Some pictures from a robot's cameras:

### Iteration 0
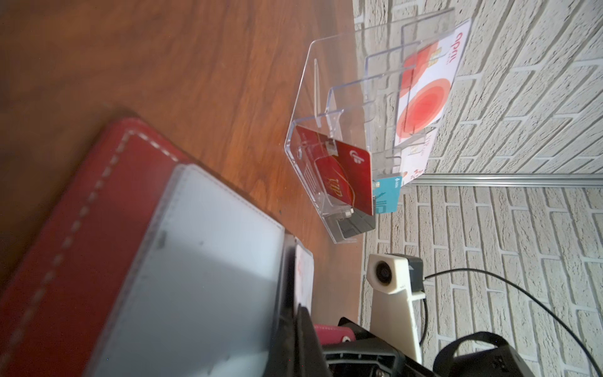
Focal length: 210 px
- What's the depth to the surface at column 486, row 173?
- 75.8 cm
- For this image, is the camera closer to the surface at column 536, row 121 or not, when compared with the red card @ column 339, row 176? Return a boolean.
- false
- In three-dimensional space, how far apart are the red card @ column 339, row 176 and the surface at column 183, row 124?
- 11.3 cm

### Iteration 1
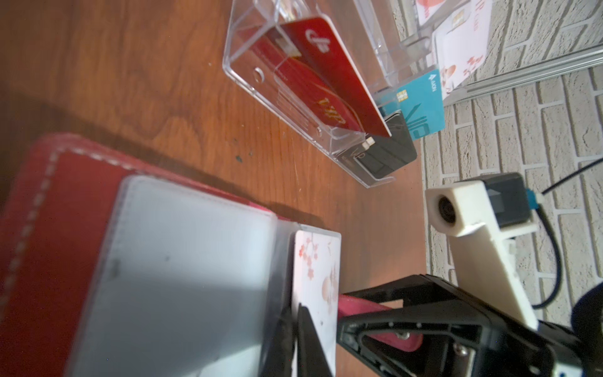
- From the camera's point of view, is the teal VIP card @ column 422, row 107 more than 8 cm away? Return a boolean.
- true

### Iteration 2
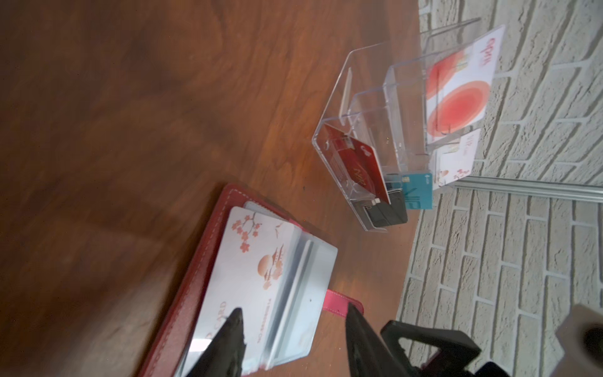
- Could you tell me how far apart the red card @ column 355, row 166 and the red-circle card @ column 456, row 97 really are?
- 10.7 cm

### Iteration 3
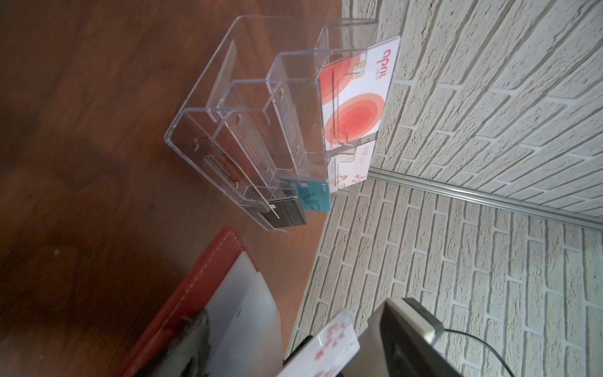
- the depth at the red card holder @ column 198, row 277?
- 9.0 cm
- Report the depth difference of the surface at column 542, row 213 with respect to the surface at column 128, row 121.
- 60.7 cm
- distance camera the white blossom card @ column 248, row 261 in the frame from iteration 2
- 12.7 cm

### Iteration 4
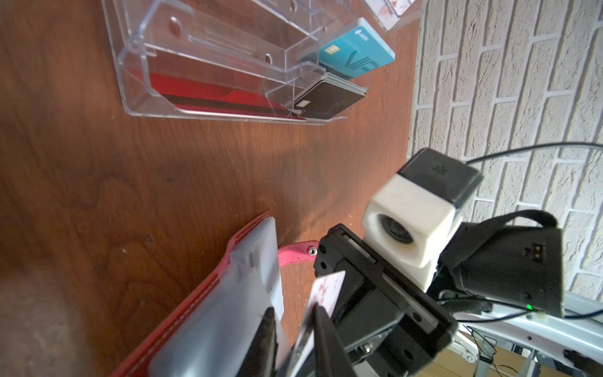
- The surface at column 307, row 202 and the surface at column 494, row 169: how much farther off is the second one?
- 34.8 cm
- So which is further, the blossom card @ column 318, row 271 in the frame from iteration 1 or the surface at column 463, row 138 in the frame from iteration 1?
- the surface at column 463, row 138 in the frame from iteration 1
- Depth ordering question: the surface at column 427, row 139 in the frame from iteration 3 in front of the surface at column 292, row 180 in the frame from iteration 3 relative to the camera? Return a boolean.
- false

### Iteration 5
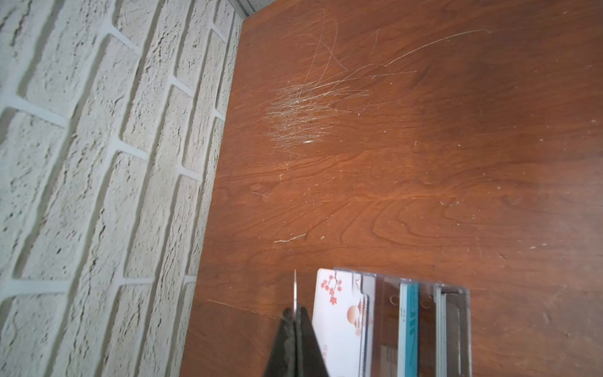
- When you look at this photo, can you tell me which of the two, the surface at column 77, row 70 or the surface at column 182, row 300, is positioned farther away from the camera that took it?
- the surface at column 182, row 300
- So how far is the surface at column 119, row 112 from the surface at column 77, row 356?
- 29.3 cm
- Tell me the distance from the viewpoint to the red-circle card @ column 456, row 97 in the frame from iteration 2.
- 18.9 cm
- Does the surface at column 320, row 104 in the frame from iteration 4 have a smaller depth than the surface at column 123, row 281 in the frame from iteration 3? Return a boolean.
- false
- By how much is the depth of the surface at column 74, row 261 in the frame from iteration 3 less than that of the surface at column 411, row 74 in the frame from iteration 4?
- 49.1 cm
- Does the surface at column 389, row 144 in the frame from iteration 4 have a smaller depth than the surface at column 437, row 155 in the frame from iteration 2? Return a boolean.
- false
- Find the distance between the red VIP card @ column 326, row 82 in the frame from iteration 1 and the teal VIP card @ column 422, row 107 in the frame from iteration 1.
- 12.2 cm
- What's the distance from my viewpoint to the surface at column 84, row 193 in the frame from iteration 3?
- 9.3 cm
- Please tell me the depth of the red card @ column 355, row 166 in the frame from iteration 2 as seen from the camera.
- 19.3 cm
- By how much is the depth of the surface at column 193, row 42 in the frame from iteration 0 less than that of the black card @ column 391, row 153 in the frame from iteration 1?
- 12.4 cm
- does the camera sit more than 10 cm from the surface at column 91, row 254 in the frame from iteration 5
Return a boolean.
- true
